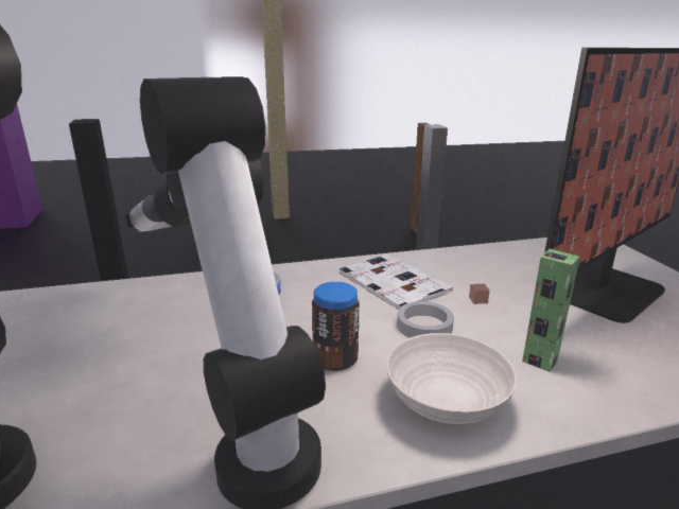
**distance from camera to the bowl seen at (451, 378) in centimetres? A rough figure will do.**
75

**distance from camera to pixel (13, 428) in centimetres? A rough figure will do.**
62

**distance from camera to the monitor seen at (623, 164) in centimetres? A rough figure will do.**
86

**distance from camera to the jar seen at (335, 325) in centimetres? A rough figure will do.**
74

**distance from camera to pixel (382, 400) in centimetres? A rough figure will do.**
72

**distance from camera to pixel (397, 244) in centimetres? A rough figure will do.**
297

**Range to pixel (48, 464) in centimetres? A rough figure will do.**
61

